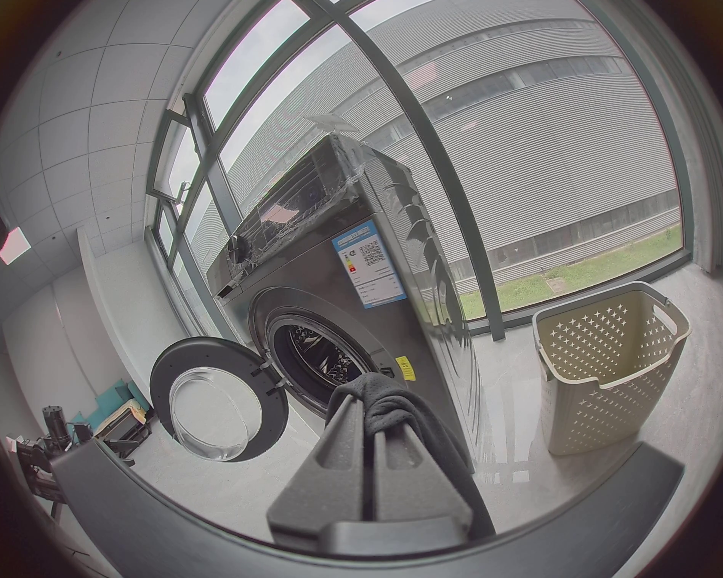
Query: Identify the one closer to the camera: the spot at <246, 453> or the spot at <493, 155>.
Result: the spot at <246, 453>
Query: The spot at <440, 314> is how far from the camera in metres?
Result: 0.323m
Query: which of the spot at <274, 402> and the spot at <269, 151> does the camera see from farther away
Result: the spot at <269, 151>
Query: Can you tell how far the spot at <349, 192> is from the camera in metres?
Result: 0.219m
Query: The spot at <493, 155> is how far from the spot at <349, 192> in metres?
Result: 0.878m
